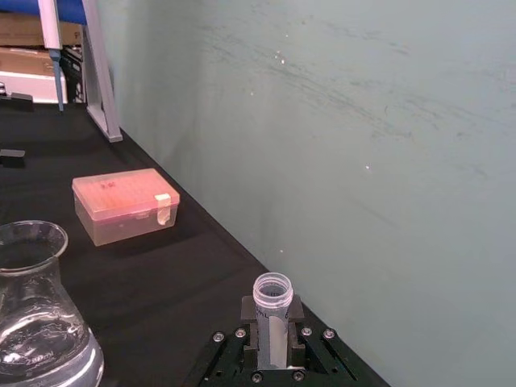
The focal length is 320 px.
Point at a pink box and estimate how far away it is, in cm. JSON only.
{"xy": [124, 205], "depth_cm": 39.6}
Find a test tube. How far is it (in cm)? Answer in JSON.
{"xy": [272, 290], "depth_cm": 15.1}
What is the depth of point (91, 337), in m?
0.25
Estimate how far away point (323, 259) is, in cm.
82.3
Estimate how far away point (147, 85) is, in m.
1.27
